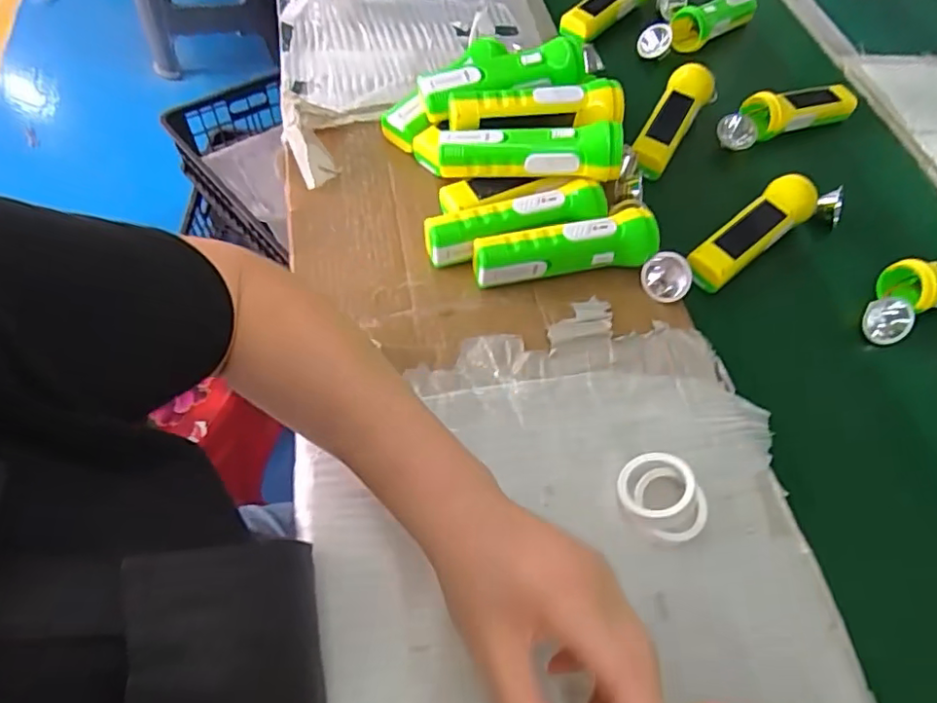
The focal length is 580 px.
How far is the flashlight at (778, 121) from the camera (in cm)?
65.0
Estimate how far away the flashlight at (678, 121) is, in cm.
61.5
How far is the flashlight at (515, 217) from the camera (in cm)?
51.3
